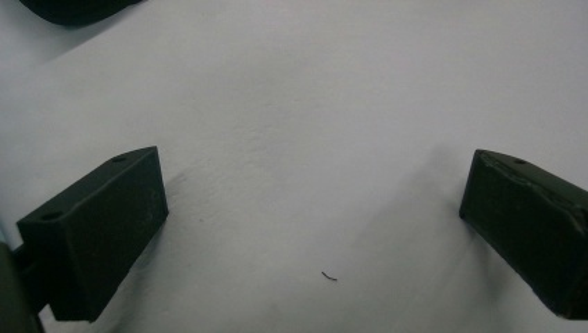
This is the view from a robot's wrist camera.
Which one is farther, camera-wise: the spot at pixel (72, 293) or the spot at pixel (21, 95)? -> The spot at pixel (21, 95)
Compute the depth of the spot at pixel (291, 150) in camera coordinates. Report lengths in millimeters. -> 105 mm
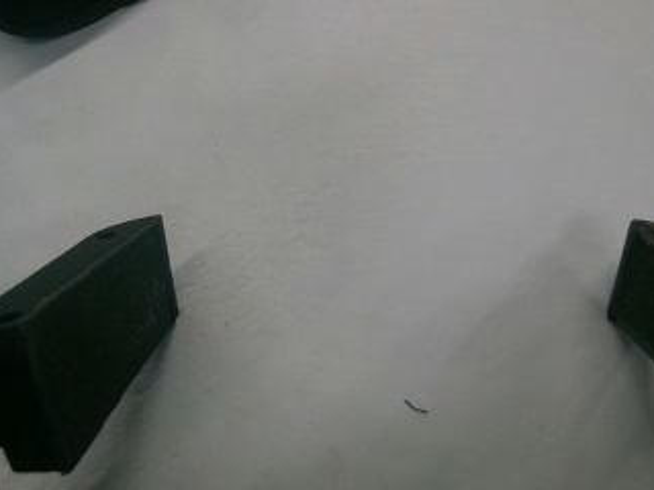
Compute the depth of the spot at pixel (238, 233) in camera coordinates. Report lengths in millimeters. -> 104 mm
